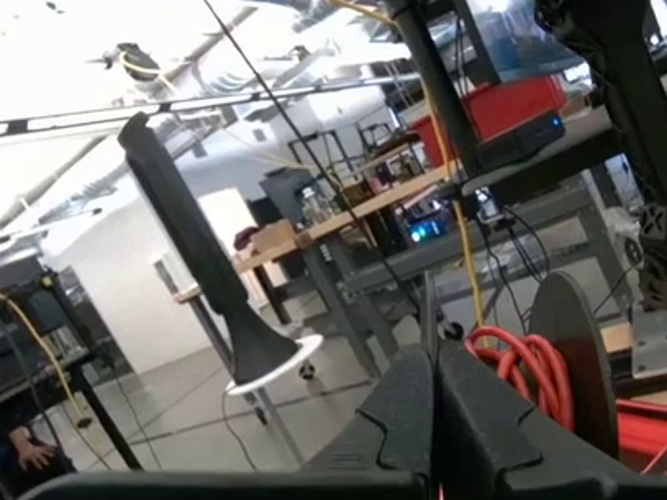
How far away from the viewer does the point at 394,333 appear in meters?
2.761

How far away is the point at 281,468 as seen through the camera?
264.5cm

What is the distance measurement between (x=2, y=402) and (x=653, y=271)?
2550 mm

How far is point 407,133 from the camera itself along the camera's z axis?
221.5cm

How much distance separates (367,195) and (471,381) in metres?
2.464

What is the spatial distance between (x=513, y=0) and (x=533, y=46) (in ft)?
0.274

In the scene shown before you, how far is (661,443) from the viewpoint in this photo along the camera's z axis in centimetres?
37.8

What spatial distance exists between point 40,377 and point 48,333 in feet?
0.626

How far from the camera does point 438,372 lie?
0.282 feet

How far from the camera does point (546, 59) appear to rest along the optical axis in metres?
0.941

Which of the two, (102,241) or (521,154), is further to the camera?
(102,241)

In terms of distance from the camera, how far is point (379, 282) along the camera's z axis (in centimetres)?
255.6

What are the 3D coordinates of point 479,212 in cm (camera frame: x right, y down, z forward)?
(28.0, -7.2, 99.7)

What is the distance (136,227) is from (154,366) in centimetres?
129.9

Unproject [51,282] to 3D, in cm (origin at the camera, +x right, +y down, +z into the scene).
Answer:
(-124.2, 14.9, 247.4)

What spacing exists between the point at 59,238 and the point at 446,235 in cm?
405.8

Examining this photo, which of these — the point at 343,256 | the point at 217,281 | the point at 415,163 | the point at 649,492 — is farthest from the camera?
the point at 343,256

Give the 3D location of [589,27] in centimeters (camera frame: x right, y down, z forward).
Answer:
(21.3, -18.6, 42.9)

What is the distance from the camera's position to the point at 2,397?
2292 mm

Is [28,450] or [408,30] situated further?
[28,450]

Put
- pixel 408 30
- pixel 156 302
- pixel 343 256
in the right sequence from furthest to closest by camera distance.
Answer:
pixel 156 302, pixel 343 256, pixel 408 30

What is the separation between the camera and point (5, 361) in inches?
93.50

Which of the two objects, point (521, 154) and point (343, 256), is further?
point (343, 256)
